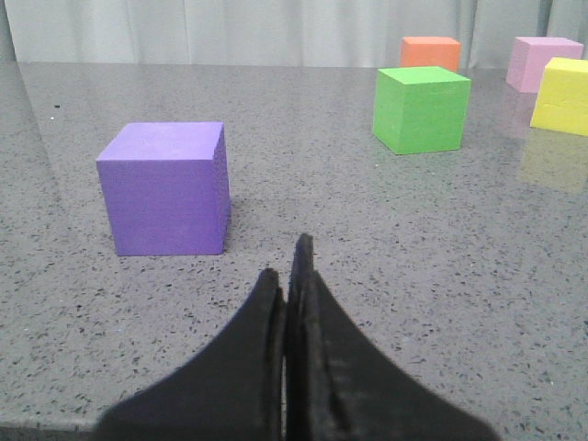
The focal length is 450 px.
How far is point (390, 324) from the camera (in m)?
0.209
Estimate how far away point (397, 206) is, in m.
0.311
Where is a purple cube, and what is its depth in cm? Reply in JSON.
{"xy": [162, 170], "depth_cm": 23.4}
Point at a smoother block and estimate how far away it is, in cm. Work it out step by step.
Pixel: (562, 98)
Edges: (559, 131), (566, 58)
Span in the image = sqrt((566 - 559)^2 + (131 - 58)^2) = 73 px
True span: about 7.2 cm
Distance from the camera = focal length * true span / span in the image = 450 * 7.2 / 73 = 44.4 cm
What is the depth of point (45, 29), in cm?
72.8
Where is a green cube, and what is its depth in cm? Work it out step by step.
Pixel: (421, 101)
Edges: (375, 110), (466, 110)
Span in the image = 466 - 375 = 91 px
True span: about 8.0 cm
Distance from the camera = focal length * true span / span in the image = 450 * 8.0 / 91 = 39.6 cm
